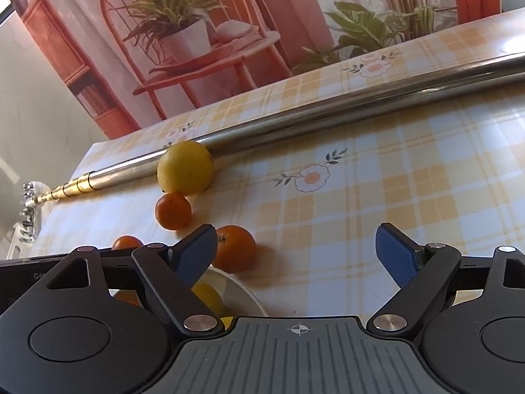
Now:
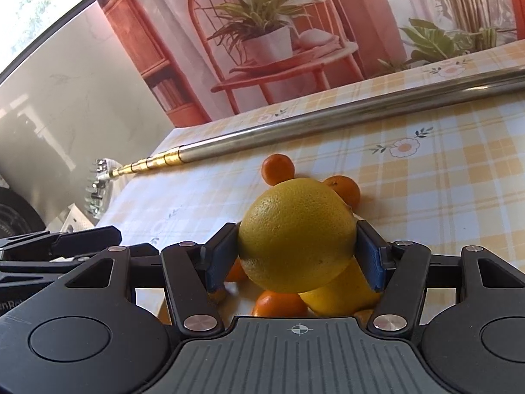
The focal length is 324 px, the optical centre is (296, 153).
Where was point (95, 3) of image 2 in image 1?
[15, 12]
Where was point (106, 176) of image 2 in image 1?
[32, 203]
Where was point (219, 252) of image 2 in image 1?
on the gripper
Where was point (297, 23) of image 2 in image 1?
[212, 15]
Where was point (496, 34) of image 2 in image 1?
[434, 13]
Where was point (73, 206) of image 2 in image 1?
[17, 226]
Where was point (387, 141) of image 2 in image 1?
[293, 168]
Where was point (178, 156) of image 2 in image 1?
[89, 183]
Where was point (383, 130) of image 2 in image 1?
[289, 153]
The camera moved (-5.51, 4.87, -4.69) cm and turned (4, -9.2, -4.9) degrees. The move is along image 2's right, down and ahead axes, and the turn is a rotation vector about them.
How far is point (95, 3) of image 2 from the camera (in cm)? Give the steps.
Match in image 1: (15, 12)
Lens distortion: too large to triangulate
Depth by eye ≈ 102.2 cm
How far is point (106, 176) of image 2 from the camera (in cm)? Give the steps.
Match in image 1: (32, 203)
Lens distortion: too large to triangulate
Depth by eye ≈ 62.9 cm
